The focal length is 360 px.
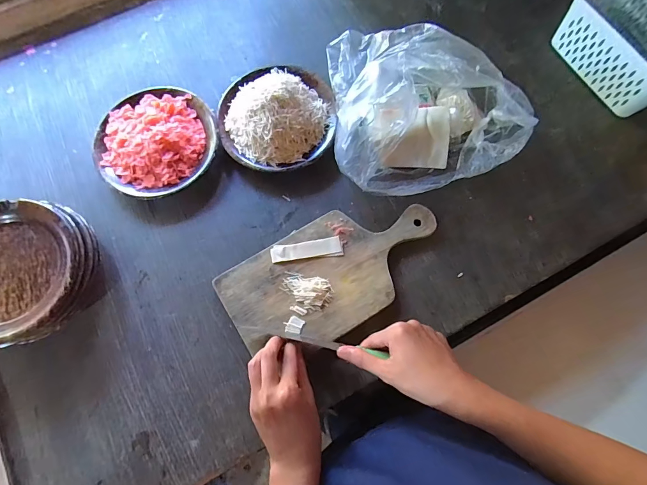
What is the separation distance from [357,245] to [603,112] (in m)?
0.467

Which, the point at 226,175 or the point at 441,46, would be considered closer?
the point at 441,46

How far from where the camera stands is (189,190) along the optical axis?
1.771 ft

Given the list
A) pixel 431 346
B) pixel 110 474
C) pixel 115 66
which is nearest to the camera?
pixel 431 346

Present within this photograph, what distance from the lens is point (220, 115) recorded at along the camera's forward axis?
560 mm

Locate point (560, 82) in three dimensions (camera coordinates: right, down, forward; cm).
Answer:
(39.6, -26.8, 59.9)

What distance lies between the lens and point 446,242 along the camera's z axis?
52.4 cm

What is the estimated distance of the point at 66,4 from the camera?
0.631m

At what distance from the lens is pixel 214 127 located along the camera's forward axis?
560mm

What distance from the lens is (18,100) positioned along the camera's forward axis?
0.600 metres

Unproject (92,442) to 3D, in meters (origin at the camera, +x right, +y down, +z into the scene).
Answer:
(-0.293, 0.254, 0.455)

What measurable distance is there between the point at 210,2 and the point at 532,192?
653 mm

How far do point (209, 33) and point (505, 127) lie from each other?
525 mm

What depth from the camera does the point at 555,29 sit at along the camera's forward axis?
2.034ft

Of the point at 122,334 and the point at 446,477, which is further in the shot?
the point at 122,334

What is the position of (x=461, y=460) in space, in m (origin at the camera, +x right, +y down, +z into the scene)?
(0.125, 0.198, 0.326)

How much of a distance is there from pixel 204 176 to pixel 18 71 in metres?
0.402

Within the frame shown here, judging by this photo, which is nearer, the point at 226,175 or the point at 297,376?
the point at 297,376

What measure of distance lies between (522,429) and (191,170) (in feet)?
1.708

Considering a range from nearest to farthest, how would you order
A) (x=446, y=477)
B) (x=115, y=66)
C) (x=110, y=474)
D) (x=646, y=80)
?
1. (x=446, y=477)
2. (x=110, y=474)
3. (x=646, y=80)
4. (x=115, y=66)

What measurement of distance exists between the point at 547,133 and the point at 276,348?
0.530m

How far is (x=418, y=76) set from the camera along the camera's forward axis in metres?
0.484

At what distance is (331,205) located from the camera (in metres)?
0.551
